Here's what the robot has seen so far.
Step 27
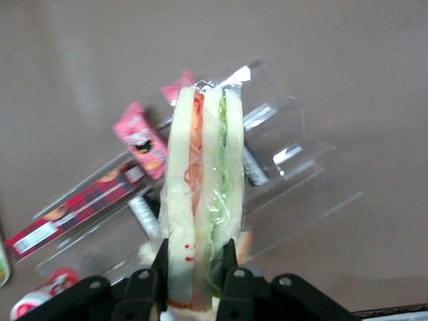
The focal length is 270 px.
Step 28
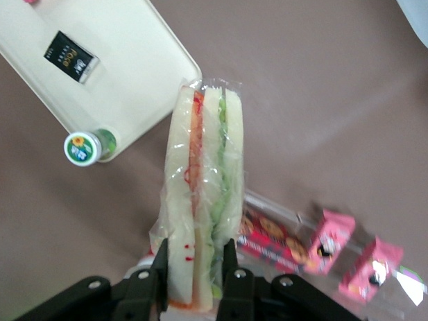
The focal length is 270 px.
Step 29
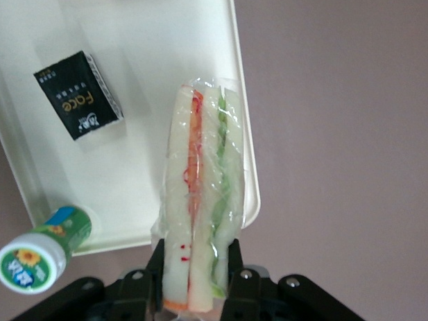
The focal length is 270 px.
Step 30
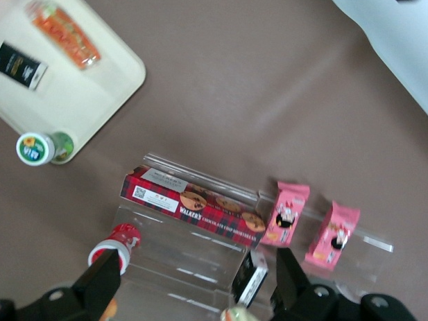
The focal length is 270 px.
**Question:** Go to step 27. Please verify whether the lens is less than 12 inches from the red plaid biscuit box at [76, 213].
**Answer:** No.

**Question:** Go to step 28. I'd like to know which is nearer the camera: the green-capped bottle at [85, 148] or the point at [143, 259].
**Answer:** In the depth comparison of the green-capped bottle at [85, 148] and the point at [143, 259], the closer one is the green-capped bottle at [85, 148].

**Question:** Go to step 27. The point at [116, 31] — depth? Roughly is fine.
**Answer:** From where the picture was taken, the point at [116, 31] is about 19 inches away.

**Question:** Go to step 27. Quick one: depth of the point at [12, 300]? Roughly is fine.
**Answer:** The point at [12, 300] lies at roughly 23 inches from the camera.

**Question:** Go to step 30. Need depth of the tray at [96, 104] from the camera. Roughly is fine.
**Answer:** The tray at [96, 104] lies at roughly 20 inches from the camera.

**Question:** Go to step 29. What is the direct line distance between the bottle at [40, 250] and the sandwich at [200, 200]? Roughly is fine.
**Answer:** Measured in 3D, the distance from the bottle at [40, 250] to the sandwich at [200, 200] is 7 inches.

